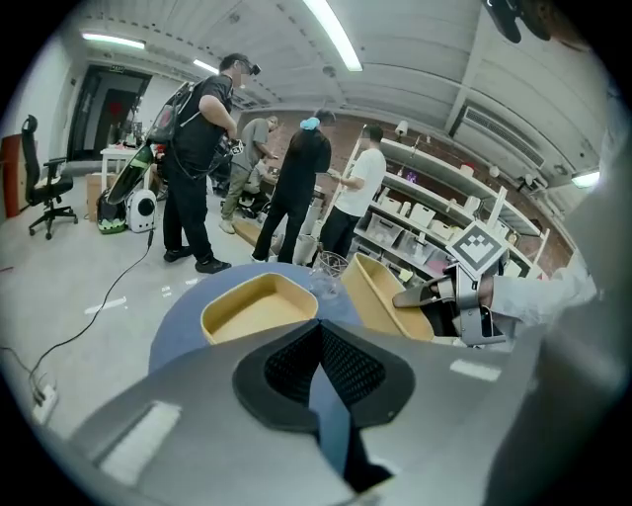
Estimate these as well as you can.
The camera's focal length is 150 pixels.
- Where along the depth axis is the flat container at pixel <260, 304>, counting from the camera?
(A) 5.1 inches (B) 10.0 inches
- B
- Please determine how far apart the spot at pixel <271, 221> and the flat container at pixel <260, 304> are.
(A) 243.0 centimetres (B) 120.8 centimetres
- B
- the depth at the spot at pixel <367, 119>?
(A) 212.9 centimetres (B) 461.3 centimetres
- A
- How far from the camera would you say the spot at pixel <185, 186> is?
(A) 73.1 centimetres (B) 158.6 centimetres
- A
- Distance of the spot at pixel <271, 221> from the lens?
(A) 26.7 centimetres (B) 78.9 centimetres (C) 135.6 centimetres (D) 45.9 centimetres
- C
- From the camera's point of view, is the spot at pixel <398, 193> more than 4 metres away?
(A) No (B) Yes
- A
